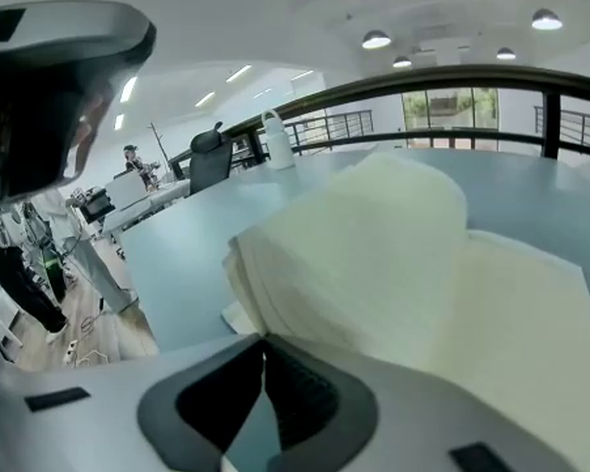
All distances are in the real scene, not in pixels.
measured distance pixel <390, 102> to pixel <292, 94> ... 3.23 meters
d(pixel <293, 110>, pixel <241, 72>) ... 5.38 meters
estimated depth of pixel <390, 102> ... 5.42 meters
